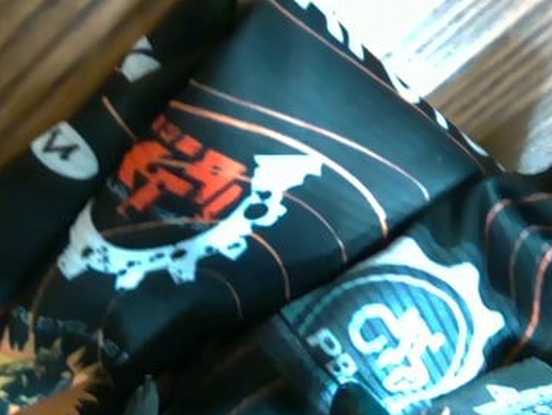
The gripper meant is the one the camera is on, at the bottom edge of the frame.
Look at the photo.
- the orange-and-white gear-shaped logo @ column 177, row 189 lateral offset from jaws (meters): 0.010 left
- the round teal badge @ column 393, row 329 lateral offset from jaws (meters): 0.029 right
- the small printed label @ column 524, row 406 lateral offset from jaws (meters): 0.063 right
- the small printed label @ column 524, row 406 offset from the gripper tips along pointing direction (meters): 0.012
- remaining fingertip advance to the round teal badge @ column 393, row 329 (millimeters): 7
